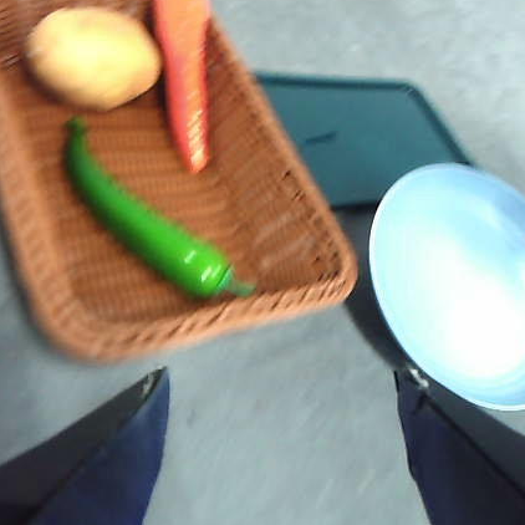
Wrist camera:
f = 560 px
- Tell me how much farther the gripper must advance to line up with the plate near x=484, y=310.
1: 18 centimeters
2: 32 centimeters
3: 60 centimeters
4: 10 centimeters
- 2
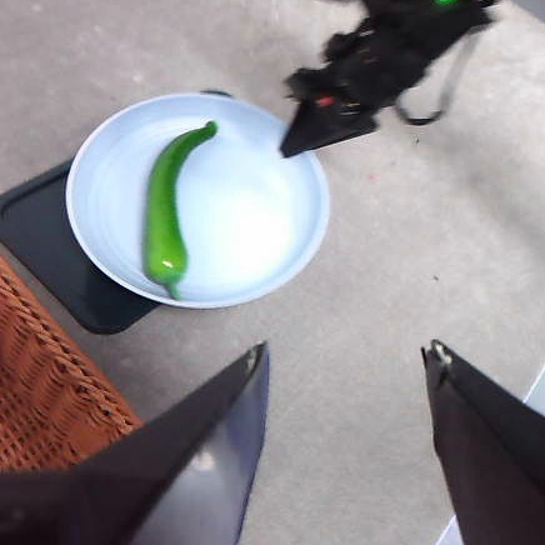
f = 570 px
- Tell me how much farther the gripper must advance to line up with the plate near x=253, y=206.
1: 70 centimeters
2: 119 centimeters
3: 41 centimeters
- 3
